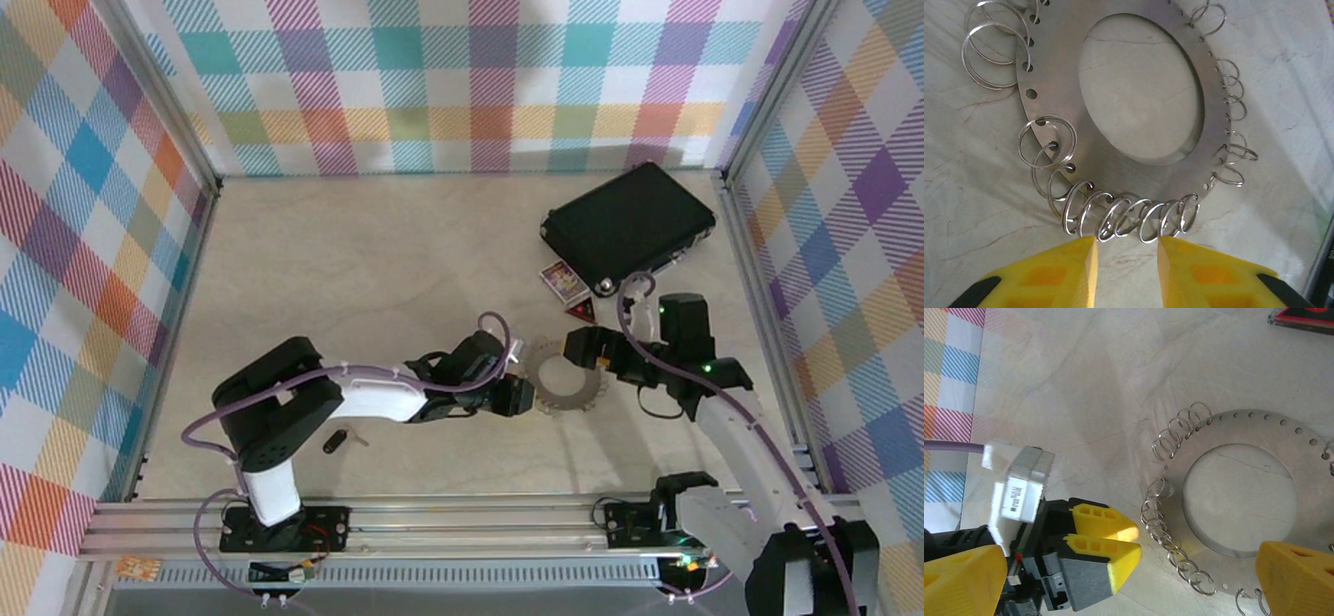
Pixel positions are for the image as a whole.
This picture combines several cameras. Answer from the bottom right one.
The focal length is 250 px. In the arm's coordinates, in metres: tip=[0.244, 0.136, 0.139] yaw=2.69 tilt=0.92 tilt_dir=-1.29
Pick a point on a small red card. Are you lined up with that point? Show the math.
Small red card: at (1302, 317)
Where the gripper would land, going straight down: (1244, 531)
Error right in the image: about 0.055 m
Error up in the image: about 0.143 m
Image right, in the arm's axes = (cos(yaw), sin(yaw)) = (cos(2.69), sin(2.69)) = (-0.900, 0.436)
Image up, in the arm's axes = (-sin(yaw), cos(yaw)) = (-0.436, -0.900)
Move = error right * image right + error up * image up = 0.055 * (-0.900, 0.436) + 0.143 * (-0.436, -0.900) = (-0.112, -0.105) m
New position = tip + move = (0.244, 0.136) + (-0.112, -0.105) = (0.132, 0.031) m
Length of the move = sqrt((-0.112)^2 + (-0.105)^2) = 0.154 m
Lined up (within 0.02 m)? 0.154 >= 0.02, so no
